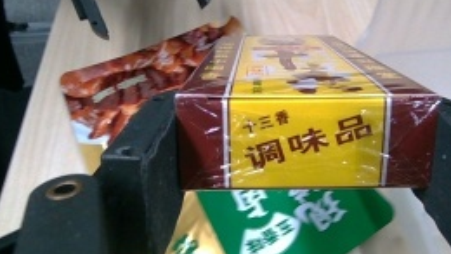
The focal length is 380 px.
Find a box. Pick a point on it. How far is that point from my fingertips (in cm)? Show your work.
Where the fingertips would meet: pixel (291, 116), depth: about 11.2 cm
Box: pixel (304, 117), depth: about 8.4 cm
Forward = object depth - fingertip depth = 8.4 - 11.2 = -2.8 cm
Right of the fingertips: about 0.1 cm
Down from the fingertips: about -0.2 cm
Straight-line distance = sqrt(forward^2 + right^2 + down^2) = sqrt((-2.8)^2 + 0.1^2 + (-0.2)^2) = 2.8 cm
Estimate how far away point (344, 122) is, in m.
0.084
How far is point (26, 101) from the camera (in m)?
0.383
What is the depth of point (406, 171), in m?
0.088
